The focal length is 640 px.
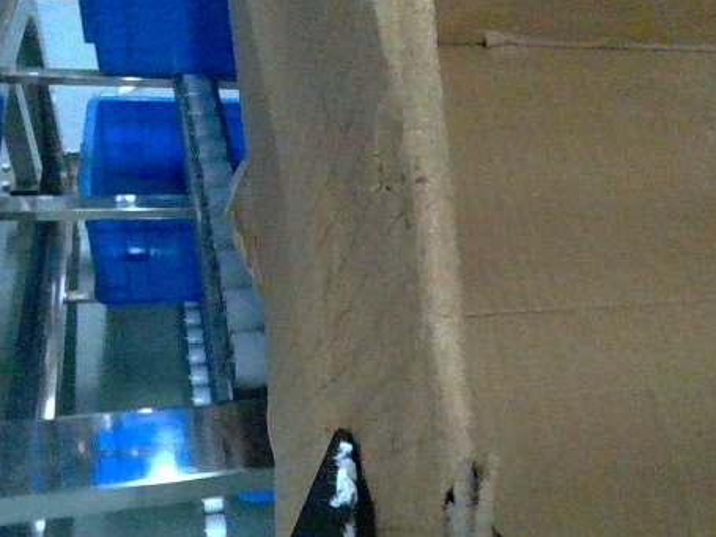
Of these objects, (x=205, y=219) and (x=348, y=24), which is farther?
(x=205, y=219)

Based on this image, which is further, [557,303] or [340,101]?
[557,303]

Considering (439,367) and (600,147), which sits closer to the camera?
(439,367)

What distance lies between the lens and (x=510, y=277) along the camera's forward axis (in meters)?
0.297

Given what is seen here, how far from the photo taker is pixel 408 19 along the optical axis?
3.17 inches

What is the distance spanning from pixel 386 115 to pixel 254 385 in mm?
300

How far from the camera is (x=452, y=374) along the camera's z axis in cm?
6.5

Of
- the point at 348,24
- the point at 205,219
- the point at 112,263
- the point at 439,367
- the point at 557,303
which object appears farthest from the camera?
the point at 112,263

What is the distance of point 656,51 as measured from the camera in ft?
1.232

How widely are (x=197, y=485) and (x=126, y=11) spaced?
0.442 m

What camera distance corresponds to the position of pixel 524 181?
0.320 m

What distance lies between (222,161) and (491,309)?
29.8cm

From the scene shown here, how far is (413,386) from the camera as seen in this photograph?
70 mm

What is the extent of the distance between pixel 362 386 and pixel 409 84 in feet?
0.134

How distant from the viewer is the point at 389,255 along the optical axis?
0.077m

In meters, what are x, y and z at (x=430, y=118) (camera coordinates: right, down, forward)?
(0.008, -0.017, 0.075)

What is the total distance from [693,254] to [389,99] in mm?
296

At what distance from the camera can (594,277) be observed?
1.008ft

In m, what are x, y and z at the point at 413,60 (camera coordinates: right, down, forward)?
(0.006, -0.025, 0.079)

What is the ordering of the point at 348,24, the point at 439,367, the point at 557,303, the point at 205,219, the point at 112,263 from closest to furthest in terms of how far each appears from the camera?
the point at 439,367, the point at 348,24, the point at 557,303, the point at 205,219, the point at 112,263

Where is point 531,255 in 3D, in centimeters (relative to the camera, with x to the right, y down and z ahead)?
(8.0, -0.5, 30.4)

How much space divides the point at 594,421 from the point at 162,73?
1.685 feet

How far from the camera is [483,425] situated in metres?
0.263
